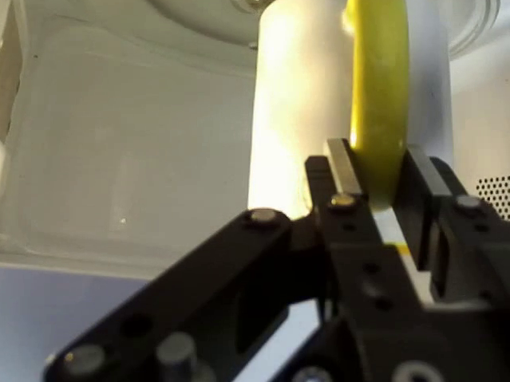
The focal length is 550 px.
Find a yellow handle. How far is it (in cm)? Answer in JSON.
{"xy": [374, 9], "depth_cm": 16.5}
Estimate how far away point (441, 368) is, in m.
0.07
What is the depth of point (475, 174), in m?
0.37
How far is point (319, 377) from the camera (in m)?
0.08
